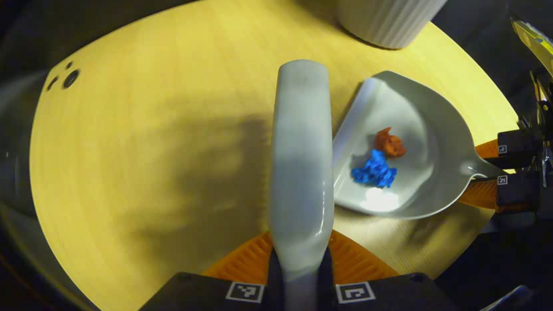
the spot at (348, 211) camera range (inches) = 9.0
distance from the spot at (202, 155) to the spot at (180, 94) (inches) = 4.3
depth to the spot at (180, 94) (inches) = 10.3
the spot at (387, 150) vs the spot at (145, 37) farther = spot at (145, 37)
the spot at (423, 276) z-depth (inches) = 2.5
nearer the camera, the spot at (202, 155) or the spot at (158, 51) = spot at (202, 155)
